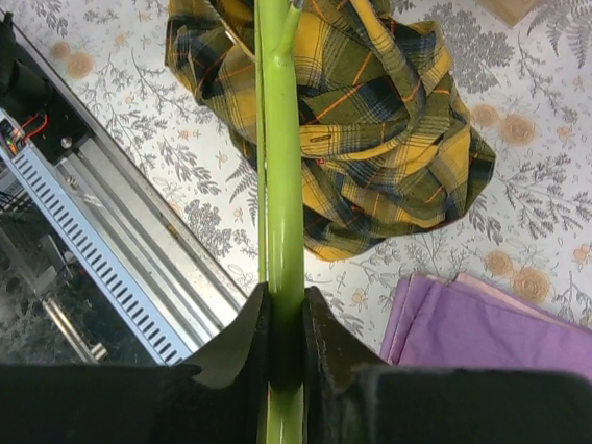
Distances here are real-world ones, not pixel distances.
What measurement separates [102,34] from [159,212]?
0.275 metres

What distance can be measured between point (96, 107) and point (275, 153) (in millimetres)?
502

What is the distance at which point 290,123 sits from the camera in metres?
0.140

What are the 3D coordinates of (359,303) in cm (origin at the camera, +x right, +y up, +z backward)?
(7.2, -9.4, -46.7)

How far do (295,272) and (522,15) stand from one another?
51.7cm

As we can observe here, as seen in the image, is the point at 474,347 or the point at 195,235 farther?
the point at 195,235

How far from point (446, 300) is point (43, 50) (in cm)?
62.9

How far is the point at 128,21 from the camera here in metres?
0.564

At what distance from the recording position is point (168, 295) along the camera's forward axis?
0.488 metres

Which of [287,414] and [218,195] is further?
[218,195]

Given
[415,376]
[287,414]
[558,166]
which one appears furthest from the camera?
[558,166]

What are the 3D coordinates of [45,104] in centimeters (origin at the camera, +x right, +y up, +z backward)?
(-33.4, 15.6, -53.4)

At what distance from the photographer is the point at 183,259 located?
49.5cm

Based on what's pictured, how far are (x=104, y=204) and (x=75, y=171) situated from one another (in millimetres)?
64

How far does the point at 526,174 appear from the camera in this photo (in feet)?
1.563

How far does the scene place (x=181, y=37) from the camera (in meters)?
0.487

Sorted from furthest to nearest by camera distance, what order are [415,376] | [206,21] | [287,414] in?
[206,21]
[287,414]
[415,376]

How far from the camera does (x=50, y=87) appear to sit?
1.768 feet

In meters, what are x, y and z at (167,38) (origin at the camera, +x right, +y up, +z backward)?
(-0.167, 0.239, -0.526)

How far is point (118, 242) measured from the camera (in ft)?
1.661

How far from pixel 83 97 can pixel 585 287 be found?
661 mm

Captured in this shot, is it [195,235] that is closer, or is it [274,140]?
[274,140]

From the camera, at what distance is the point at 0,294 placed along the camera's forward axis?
1.666 ft
